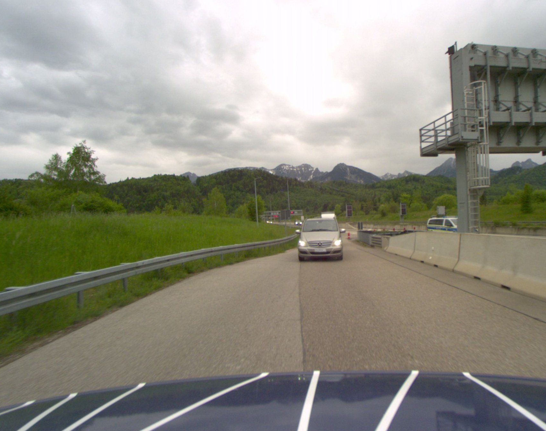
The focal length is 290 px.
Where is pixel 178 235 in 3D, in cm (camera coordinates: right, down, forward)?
(-490, 111, 1682)

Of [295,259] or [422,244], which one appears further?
[295,259]

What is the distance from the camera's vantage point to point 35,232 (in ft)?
34.8

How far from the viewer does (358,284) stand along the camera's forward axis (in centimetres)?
750

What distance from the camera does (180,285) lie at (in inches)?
346

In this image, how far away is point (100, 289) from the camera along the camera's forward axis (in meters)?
6.22

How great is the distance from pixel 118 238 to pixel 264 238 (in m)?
11.7

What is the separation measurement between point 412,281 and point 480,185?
631 cm

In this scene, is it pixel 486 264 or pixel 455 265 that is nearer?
pixel 486 264

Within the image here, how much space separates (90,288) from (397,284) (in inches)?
269

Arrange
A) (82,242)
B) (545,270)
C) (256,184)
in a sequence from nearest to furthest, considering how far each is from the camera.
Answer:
(545,270), (82,242), (256,184)

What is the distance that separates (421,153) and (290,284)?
9717 millimetres

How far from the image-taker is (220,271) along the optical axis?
10866mm

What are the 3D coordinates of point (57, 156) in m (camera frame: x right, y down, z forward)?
(-27.15, -7.43, 43.00)

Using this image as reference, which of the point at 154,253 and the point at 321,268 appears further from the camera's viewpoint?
the point at 154,253

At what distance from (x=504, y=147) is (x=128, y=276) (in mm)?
15915

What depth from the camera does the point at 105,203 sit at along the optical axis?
83.9ft

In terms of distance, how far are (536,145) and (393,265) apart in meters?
10.0

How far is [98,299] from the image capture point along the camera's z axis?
7.54 metres

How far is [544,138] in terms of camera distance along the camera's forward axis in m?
12.3

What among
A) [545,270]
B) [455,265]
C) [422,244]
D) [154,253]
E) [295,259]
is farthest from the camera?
[295,259]

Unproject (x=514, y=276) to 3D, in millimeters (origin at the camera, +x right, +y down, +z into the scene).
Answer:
(5207, 1309, 5492)

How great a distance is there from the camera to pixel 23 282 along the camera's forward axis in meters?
7.66
